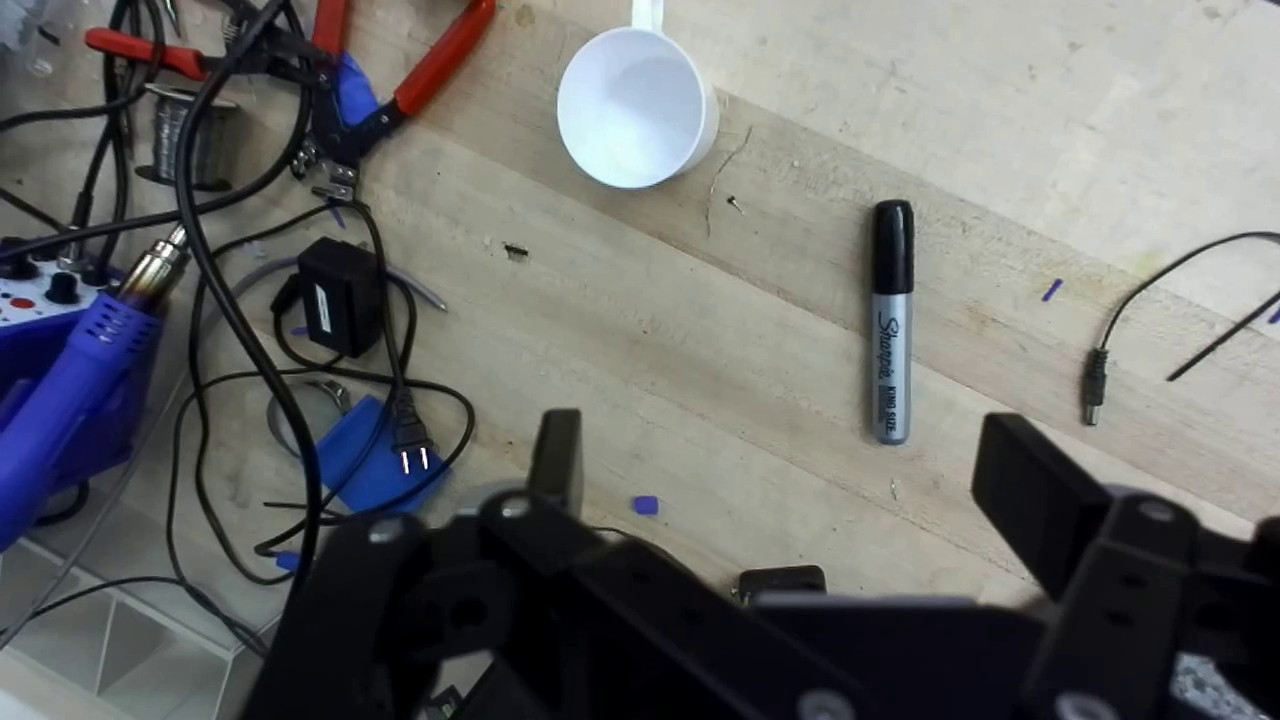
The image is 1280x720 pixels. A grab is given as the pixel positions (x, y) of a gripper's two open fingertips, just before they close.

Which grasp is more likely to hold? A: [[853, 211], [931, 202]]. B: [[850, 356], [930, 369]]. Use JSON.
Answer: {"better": "B", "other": "off_balance"}

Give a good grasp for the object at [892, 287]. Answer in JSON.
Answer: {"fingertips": [[853, 325], [928, 323]]}

